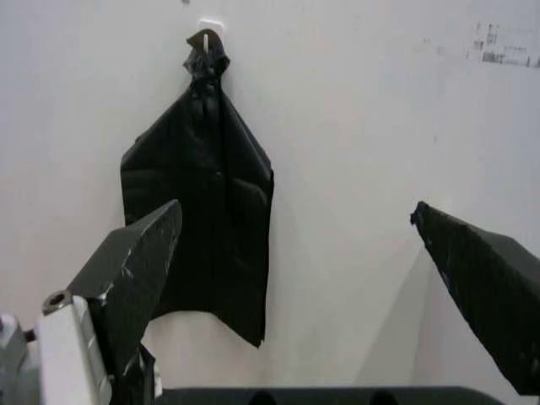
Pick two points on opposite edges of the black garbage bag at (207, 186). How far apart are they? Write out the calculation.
Physical size ≈ 27.2 cm
Opposite edges: (121, 181), (272, 190)
Size in pixels = √((272 − 121)² + (190 − 181)²) = 151 px
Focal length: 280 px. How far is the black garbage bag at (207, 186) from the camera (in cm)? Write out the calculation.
Distance = focal length × physical size / size in pixels = 280 × 27.2 / 151 = 50.4 cm
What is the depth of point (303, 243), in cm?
57.2
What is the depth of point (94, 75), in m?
0.523
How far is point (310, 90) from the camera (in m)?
0.522
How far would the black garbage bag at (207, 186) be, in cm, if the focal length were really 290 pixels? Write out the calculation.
Distance = focal length × physical size / size in pixels = 290 × 27.2 / 151 = 52.2 cm
